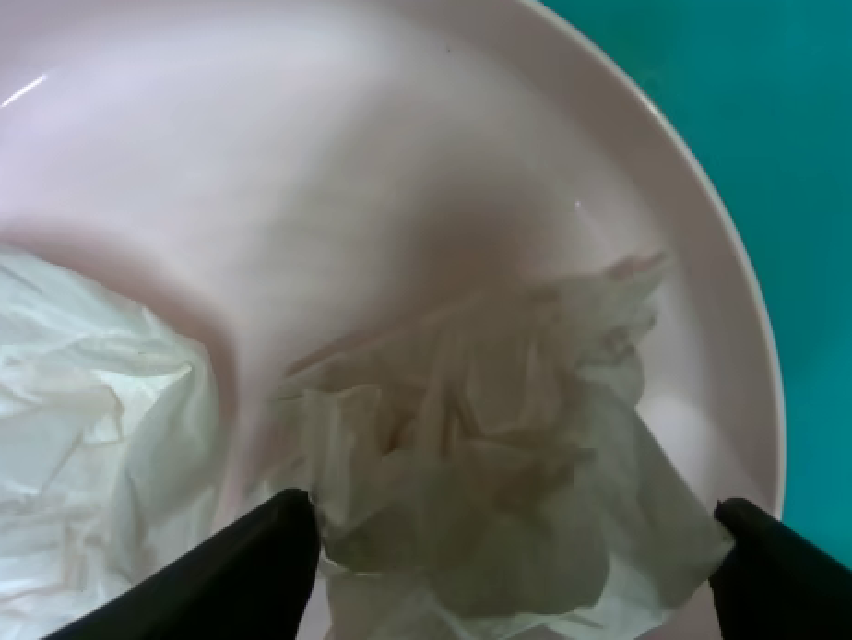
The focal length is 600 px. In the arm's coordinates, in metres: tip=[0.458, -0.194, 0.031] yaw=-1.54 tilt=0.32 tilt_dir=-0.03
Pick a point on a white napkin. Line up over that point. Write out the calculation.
White napkin: at (517, 521)
Where the gripper would land: (510, 522)
Gap right in the image: about 0.001 m
Gap up in the image: about 0.003 m
Image right, in the arm's axes = (cos(yaw), sin(yaw)) = (cos(-1.54), sin(-1.54)) = (0.031, -1.000)
Image up, in the arm's axes = (-sin(yaw), cos(yaw)) = (1.000, 0.031)
Move = gap right * image right + gap up * image up = 0.001 * (0.031, -1.000) + 0.003 * (1.000, 0.031) = (0.003, -0.001) m
Target = tip + move = (0.458, -0.194) + (0.003, -0.001) = (0.461, -0.195) m
Length of the move = sqrt(0.003^2 + (-0.001)^2) = 0.003 m
Lined up already (within 0.02 m)? 0.003 < 0.02, so yes
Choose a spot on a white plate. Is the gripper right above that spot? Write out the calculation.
White plate: at (295, 150)
Where the gripper would land: (510, 522)
Gap right in the image: about -0.037 m
Gap up in the image: about 0.060 m
Image right, in the arm's axes = (cos(yaw), sin(yaw)) = (cos(-1.54), sin(-1.54)) = (0.031, -1.000)
Image up, in the arm's axes = (-sin(yaw), cos(yaw)) = (1.000, 0.031)
Move = gap right * image right + gap up * image up = -0.037 * (0.031, -1.000) + 0.060 * (1.000, 0.031) = (0.059, 0.039) m
Target = tip + move = (0.458, -0.194) + (0.059, 0.039) = (0.517, -0.155) m
Length of the move = sqrt(0.059^2 + 0.039^2) = 0.071 m
Lined up (within 0.02 m)? 0.071 >= 0.02, so no
